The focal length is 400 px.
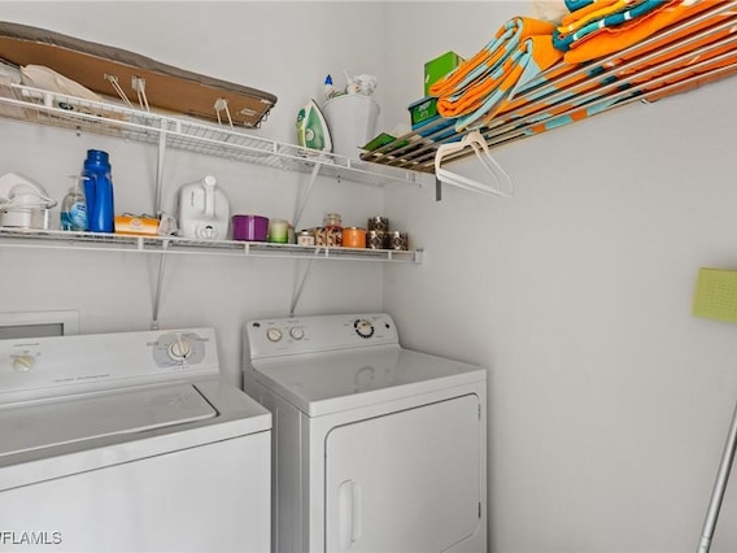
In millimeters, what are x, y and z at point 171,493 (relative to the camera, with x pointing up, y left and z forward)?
(-546, 492, 1029)

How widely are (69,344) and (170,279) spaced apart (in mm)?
447

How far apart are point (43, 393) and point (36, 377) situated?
0.19ft

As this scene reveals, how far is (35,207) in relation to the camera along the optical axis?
1.29 metres

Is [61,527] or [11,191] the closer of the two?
[61,527]

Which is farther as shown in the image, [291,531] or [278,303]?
[278,303]

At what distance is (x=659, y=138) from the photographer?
1.20m

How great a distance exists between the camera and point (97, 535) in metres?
0.95

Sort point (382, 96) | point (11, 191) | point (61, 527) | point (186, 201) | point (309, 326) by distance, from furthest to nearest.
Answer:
point (382, 96)
point (309, 326)
point (186, 201)
point (11, 191)
point (61, 527)

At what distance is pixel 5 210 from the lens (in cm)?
128

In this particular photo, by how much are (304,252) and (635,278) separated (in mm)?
1338

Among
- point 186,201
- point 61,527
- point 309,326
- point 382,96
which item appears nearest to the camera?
point 61,527

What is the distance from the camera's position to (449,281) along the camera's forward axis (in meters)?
1.94

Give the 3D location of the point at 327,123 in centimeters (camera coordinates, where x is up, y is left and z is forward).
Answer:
(74, 19, 194)

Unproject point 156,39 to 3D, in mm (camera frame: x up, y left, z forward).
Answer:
(1017, 907, 1762)

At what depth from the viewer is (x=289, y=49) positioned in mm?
2100

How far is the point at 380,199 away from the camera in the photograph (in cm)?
240

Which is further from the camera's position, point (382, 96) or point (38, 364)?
point (382, 96)

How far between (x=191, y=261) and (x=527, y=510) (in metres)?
1.75

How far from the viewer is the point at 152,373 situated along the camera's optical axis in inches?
59.4

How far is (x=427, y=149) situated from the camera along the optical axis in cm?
166

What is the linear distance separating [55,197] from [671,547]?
2.38 metres

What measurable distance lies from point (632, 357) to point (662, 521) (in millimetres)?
494
